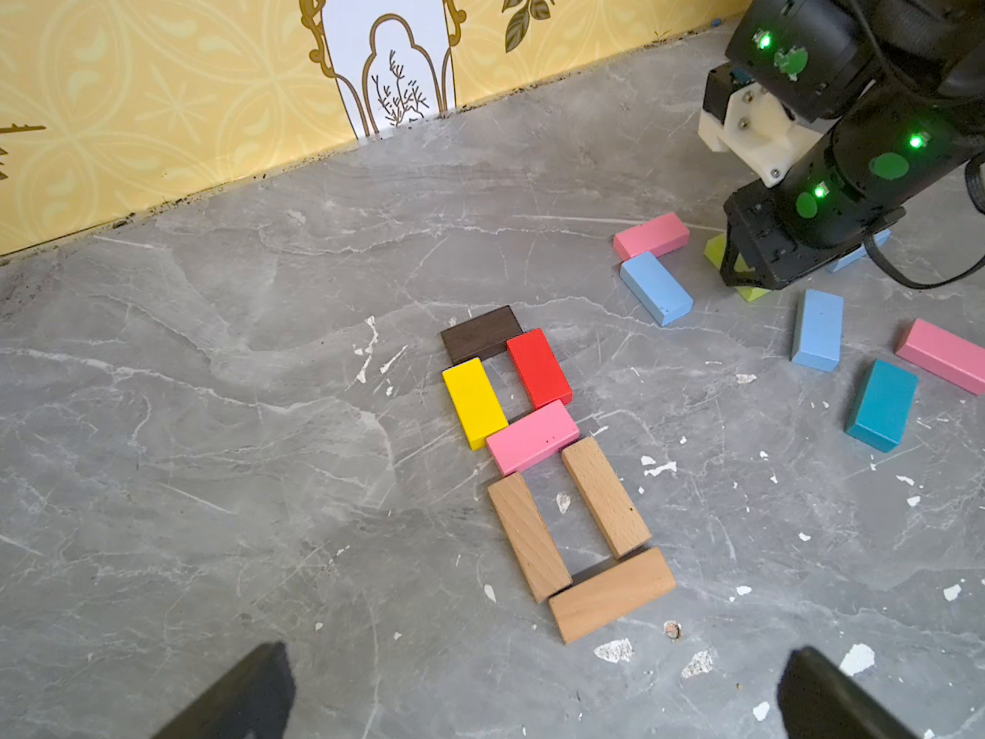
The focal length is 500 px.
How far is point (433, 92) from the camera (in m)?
0.565
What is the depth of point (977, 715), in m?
0.273
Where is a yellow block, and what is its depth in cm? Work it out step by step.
Location: (474, 397)
Edges: (461, 363), (489, 435)
Size in pixels = √((489 - 461)² + (435 - 363)²) = 77 px
True size ≈ 5.7 cm
Distance = focal length × true size / size in pixels = 500 × 5.7 / 77 = 37.0 cm
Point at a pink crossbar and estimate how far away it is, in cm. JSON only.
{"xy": [935, 351], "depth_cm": 36.7}
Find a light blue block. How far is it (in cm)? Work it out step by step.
Location: (649, 279)
Edges: (632, 258), (680, 316)
Size in pixels = √((680 - 632)² + (316 - 258)²) = 75 px
True size ≈ 6.2 cm
Distance = focal length × true size / size in pixels = 500 × 6.2 / 75 = 41.3 cm
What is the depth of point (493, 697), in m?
0.287
